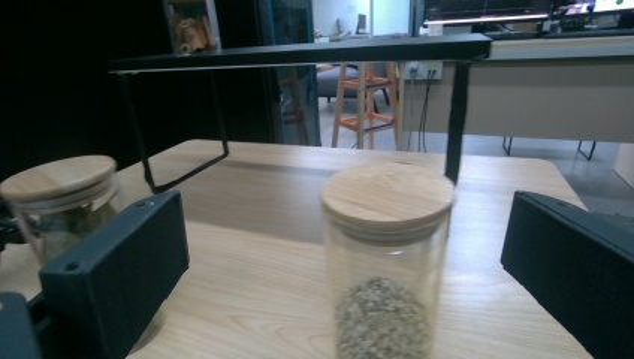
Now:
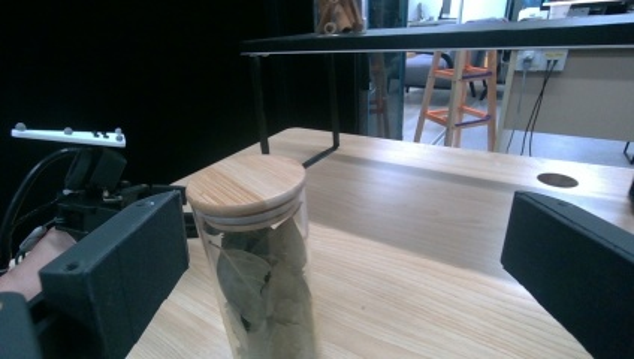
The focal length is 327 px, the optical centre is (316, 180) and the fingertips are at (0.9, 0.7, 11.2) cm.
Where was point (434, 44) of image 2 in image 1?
[291, 59]
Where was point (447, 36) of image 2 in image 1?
[296, 53]
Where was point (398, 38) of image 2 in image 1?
[251, 55]
